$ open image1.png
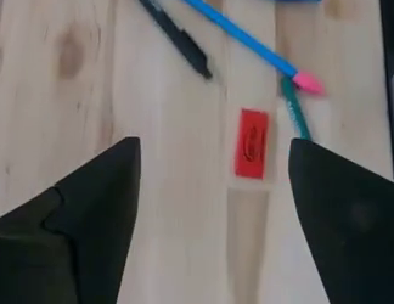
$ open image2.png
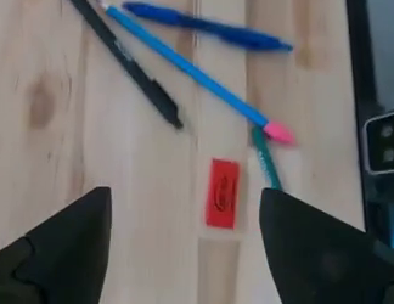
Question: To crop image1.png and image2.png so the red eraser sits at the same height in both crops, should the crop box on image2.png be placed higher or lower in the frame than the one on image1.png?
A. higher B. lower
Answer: B.

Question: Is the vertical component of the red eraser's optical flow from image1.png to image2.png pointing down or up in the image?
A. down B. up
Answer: A.

